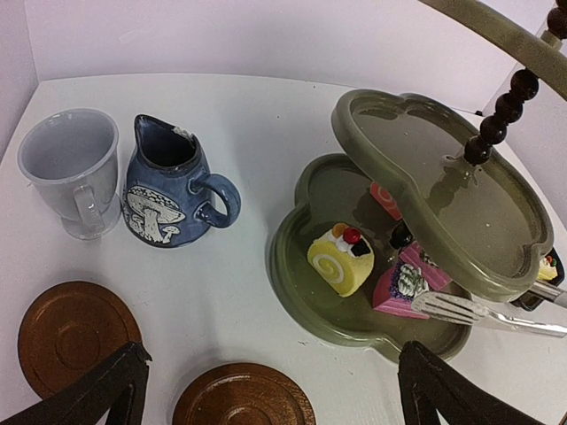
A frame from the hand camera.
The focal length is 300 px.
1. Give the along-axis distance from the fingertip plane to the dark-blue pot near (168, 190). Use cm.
14.8 centimeters from the fingertips.
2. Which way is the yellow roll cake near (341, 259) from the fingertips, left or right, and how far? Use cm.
5.7 centimeters to the right, more or less.
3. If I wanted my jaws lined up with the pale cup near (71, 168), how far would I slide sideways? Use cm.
Something like 19.2 centimeters to the left.
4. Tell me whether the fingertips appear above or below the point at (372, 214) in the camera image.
The fingertips appear below the point at (372, 214) in the camera image.
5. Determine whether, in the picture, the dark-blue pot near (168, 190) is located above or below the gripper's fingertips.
In the picture, the dark-blue pot near (168, 190) is above the gripper's fingertips.
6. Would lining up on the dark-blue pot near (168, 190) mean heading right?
No
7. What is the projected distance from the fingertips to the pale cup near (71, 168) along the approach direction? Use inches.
Roughly 6.6 inches ahead of the tips.
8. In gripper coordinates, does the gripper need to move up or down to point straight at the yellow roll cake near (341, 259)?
Move down.
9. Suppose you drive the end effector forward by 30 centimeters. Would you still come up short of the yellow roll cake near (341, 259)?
No
